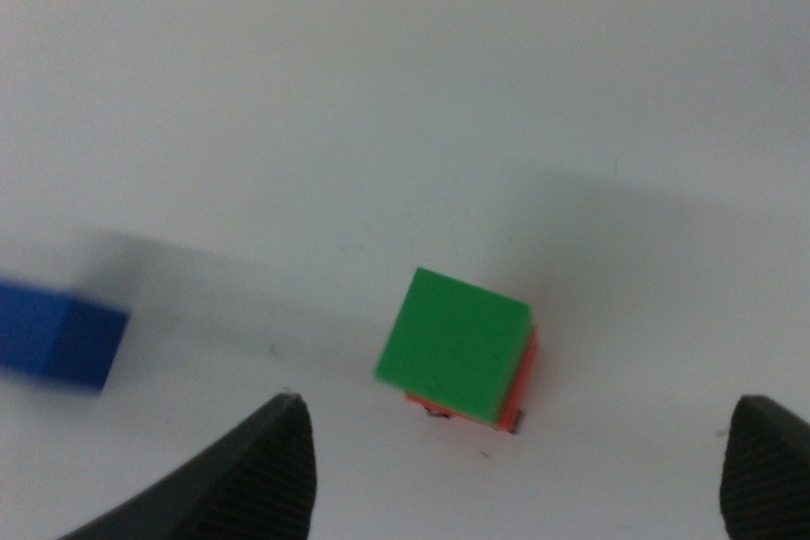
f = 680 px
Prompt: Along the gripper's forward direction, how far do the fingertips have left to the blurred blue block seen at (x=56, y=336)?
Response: around 22 cm

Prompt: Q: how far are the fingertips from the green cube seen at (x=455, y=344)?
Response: around 15 cm

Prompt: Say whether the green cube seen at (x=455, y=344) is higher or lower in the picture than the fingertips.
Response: higher

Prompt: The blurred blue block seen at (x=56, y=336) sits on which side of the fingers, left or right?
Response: left

